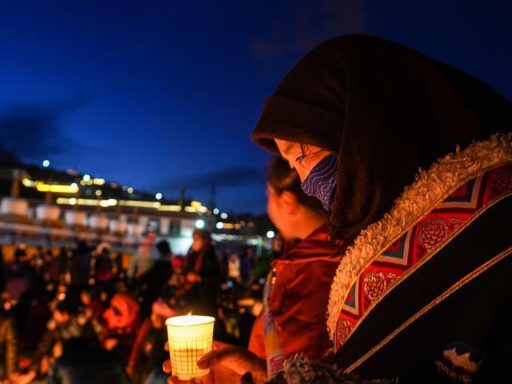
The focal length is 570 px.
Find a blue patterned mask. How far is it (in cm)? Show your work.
Location: (322, 181)
Edges: (323, 207), (327, 155)
Apparent span = sqrt((327 - 323)**2 + (207 - 155)**2) = 52 px
Actual span ~ 9.8 cm
Depth = focal length * actual span / apparent span = 570 * 9.8 / 52 = 107.4 cm
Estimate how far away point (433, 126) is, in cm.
90.4
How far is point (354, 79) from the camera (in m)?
0.927
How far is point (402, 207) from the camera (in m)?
0.908
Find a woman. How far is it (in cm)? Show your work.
Location: (297, 267)
Edges: (284, 160), (299, 351)
Apparent span = sqrt((299 - 284)**2 + (351 - 160)**2) = 192 px
Actual span ~ 50.6 cm
Depth = focal length * actual span / apparent span = 570 * 50.6 / 192 = 150.2 cm
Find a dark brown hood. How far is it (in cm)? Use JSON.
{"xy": [387, 119], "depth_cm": 89.7}
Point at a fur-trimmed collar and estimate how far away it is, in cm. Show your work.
Location: (423, 204)
Edges: (327, 308), (511, 134)
Apparent span = sqrt((511 - 327)**2 + (308 - 134)**2) = 253 px
Actual span ~ 39.3 cm
Depth = focal length * actual span / apparent span = 570 * 39.3 / 253 = 88.5 cm
